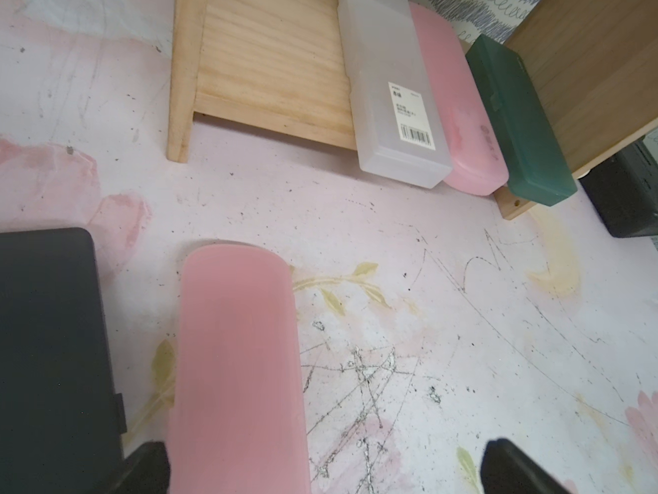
the pink case at <240, 484> offset from fingertips - left: 0.045m, down: 0.088m and forward: 0.049m
the matte black case at <18, 417> approach depth from the gripper tips - 0.041m
the matte black case at <18, 417> horizontal side vs hand - left
